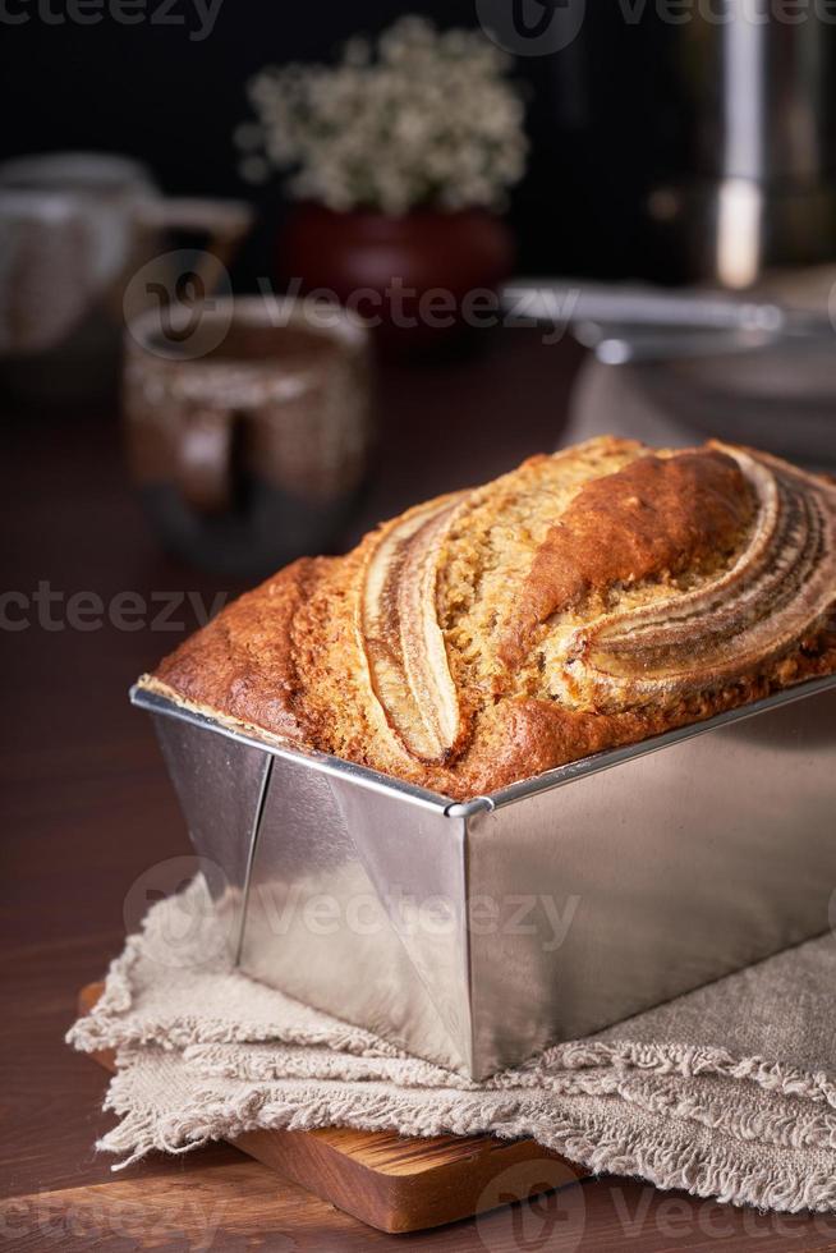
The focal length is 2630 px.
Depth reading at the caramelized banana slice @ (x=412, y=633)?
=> about 77.7cm
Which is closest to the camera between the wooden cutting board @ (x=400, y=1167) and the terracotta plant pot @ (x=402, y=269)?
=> the wooden cutting board
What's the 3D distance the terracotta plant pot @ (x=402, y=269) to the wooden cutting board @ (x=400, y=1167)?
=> about 60.7cm
